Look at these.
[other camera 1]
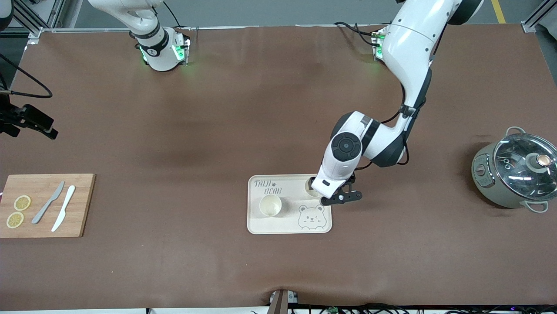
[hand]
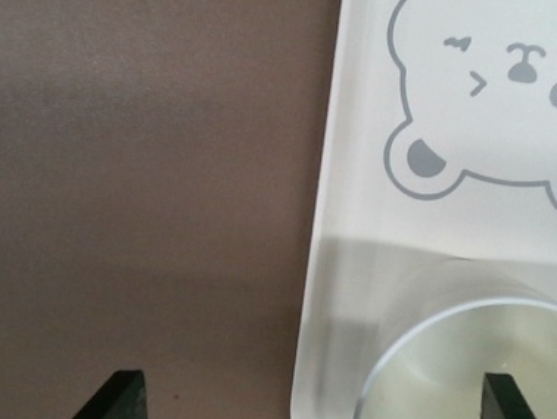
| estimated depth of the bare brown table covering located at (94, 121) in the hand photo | 23.5 cm |
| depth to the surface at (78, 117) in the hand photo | 23.5 cm |
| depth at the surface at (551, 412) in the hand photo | 19.9 cm |
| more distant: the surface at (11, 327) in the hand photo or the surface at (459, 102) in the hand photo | The surface at (11, 327) in the hand photo |
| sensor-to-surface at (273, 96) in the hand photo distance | 22.2 cm |
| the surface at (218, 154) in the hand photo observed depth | 22.9 cm |
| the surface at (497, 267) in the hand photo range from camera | 21.5 cm |
